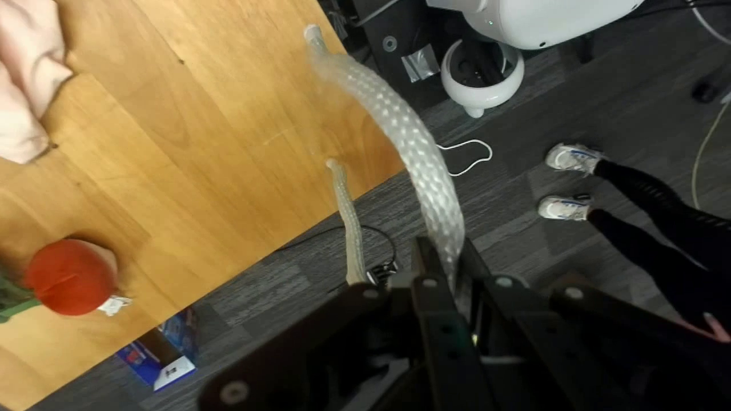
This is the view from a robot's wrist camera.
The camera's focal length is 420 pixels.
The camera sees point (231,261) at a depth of 51.3 cm.
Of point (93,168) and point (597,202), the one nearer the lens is point (93,168).
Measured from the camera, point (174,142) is 44.2 cm away.
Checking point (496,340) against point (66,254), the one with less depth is point (496,340).
